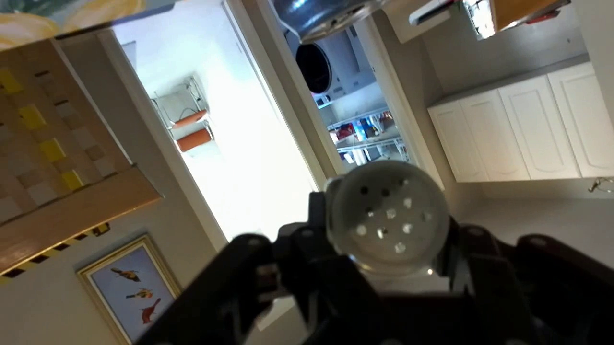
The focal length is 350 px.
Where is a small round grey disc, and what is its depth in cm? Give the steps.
Position in the image: (389, 216)
Opposite edges: (328, 220), (448, 217)
Apparent size = sqrt((448 - 328)^2 + (220 - 217)^2) = 120 px
Actual size: about 4.6 cm
Distance from the camera = focal length * actual size / apparent size = 350 * 4.6 / 120 = 13.4 cm
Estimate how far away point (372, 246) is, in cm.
13.4
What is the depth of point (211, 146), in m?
3.382
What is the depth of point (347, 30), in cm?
352.2
